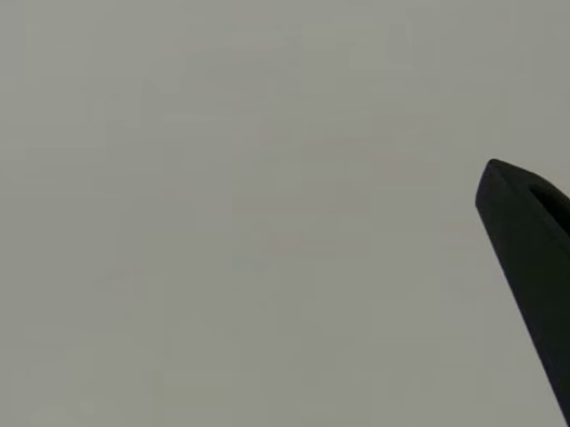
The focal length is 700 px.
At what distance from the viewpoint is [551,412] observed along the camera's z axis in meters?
0.275

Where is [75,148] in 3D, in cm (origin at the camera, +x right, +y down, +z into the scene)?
(-11.8, -3.6, 37.8)

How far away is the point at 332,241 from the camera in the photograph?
1.087 feet

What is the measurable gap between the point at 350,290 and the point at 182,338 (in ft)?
0.251

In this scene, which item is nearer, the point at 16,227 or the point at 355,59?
the point at 16,227

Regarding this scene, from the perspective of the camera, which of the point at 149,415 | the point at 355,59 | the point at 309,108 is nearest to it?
the point at 149,415

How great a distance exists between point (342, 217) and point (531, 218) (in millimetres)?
232

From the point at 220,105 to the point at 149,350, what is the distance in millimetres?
165

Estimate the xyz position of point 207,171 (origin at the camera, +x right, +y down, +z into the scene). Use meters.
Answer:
(-0.042, -0.022, 0.364)

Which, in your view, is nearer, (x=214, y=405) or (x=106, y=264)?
(x=214, y=405)

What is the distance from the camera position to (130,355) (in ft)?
0.948

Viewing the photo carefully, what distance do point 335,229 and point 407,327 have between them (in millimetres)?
60

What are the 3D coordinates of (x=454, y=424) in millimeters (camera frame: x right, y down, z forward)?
(61, 78, 271)

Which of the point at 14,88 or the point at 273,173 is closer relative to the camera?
the point at 273,173

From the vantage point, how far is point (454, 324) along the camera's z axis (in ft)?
0.987

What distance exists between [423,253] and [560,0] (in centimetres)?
23.0

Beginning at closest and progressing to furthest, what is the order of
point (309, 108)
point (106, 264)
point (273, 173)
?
1. point (106, 264)
2. point (273, 173)
3. point (309, 108)

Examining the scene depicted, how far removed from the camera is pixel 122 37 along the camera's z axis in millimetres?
452

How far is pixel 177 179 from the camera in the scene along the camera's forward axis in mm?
360

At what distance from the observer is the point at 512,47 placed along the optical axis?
1.414ft

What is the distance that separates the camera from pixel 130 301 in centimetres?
30.7

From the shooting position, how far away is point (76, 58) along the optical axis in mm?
436

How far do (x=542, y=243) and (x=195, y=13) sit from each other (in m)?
0.399
